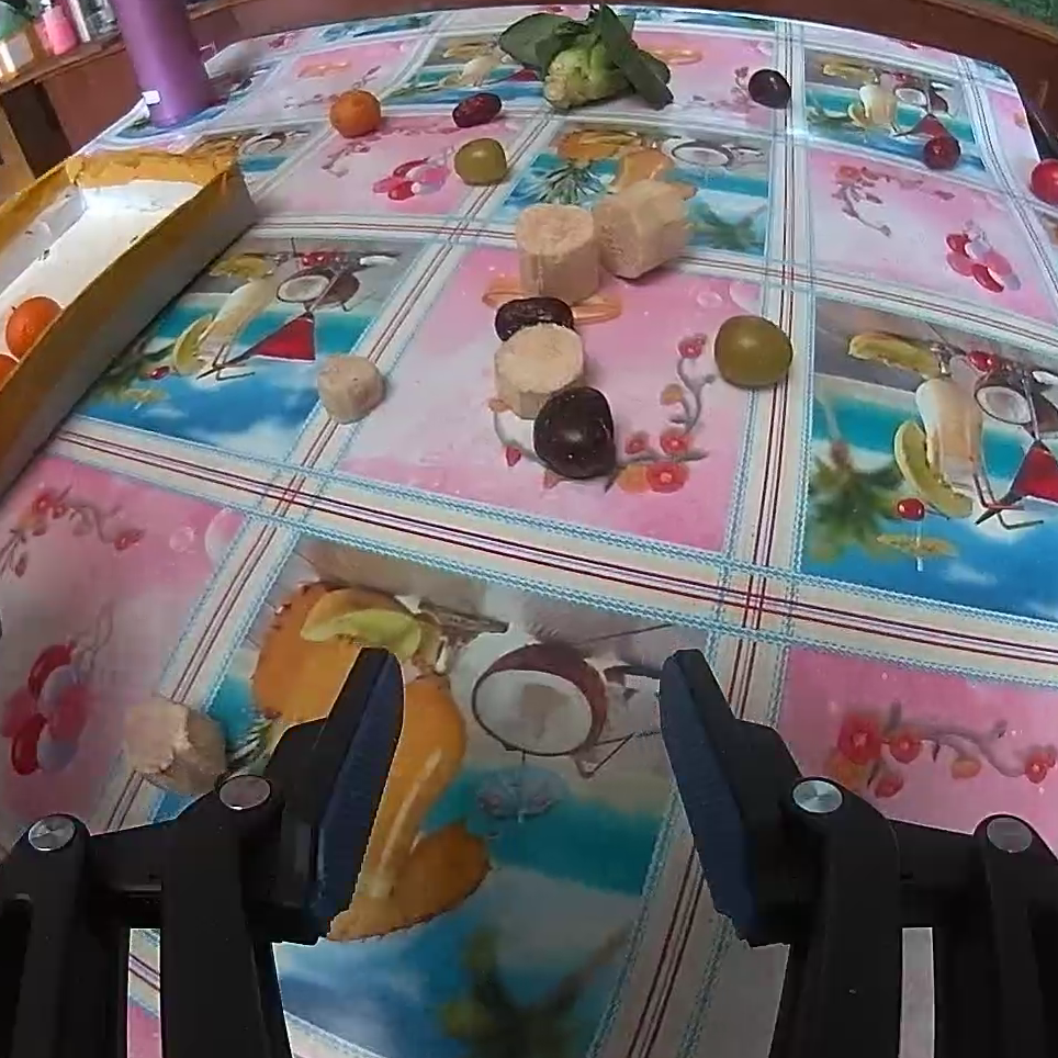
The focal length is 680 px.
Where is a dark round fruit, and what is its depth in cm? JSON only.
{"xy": [574, 428], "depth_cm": 18.9}
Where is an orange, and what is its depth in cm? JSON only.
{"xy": [355, 111], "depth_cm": 36.1}
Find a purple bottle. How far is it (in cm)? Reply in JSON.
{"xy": [159, 52], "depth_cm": 42.4}
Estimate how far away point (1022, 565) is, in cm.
16.5
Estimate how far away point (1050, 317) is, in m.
0.228
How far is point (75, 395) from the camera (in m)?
0.245
